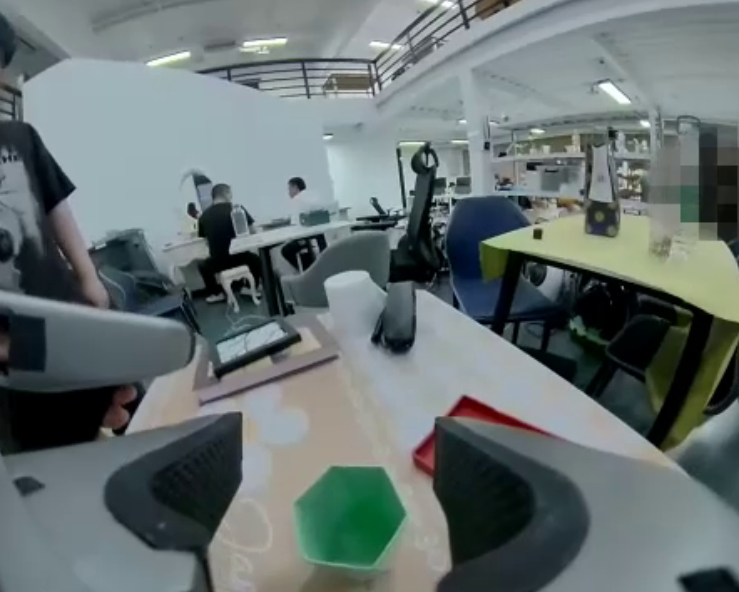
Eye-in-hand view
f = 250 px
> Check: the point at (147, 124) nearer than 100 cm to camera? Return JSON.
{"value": false}
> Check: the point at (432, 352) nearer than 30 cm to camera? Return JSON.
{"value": false}
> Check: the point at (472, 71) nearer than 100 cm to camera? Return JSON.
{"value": false}
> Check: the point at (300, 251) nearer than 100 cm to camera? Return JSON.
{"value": false}
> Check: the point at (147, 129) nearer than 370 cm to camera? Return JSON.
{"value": true}
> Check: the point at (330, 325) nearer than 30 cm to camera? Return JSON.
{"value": false}
